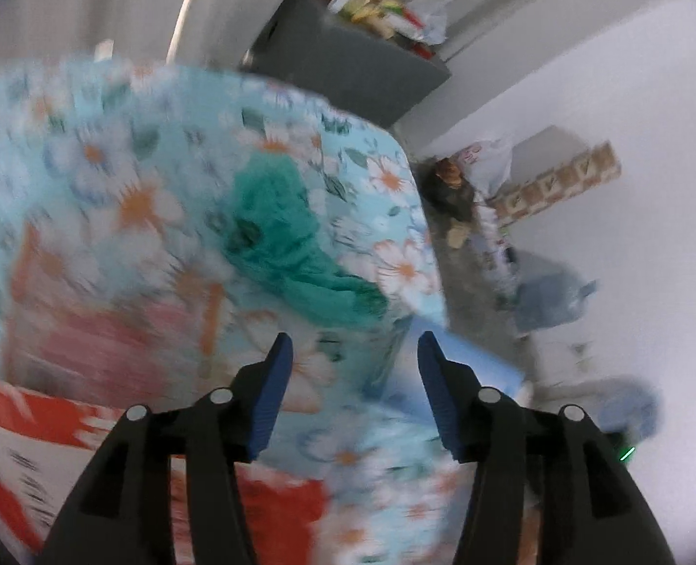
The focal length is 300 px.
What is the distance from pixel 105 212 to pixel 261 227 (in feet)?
0.346

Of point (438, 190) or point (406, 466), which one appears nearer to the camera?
point (406, 466)

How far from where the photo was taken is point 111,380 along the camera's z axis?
116 mm

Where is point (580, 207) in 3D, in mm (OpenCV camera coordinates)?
(1096, -340, 1064)

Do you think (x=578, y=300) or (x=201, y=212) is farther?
(x=578, y=300)

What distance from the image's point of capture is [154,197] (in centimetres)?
15.3

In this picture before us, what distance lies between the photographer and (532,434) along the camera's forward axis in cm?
6.3

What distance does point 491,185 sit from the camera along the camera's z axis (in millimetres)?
1264

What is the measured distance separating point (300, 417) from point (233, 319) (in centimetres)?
7.4

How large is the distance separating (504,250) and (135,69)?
1.443 metres

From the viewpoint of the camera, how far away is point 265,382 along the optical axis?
0.088 m

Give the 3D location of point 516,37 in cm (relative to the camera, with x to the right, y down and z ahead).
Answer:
(60.8, -88.1, 67.3)

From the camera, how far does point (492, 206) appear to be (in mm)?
1299

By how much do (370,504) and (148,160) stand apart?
289 millimetres

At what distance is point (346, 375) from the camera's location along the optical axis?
0.202m

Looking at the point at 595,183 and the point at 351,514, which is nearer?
the point at 351,514

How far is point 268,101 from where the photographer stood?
0.739 ft

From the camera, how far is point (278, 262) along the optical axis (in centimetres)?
18.8

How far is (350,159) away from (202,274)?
18.1 centimetres

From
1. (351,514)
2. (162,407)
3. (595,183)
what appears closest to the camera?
(162,407)

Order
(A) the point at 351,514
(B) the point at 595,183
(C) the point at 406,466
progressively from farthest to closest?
1. (B) the point at 595,183
2. (C) the point at 406,466
3. (A) the point at 351,514

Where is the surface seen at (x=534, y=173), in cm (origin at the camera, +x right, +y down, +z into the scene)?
(92.4, -53.2, 120.1)

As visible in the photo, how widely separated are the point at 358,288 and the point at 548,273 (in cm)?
145.3
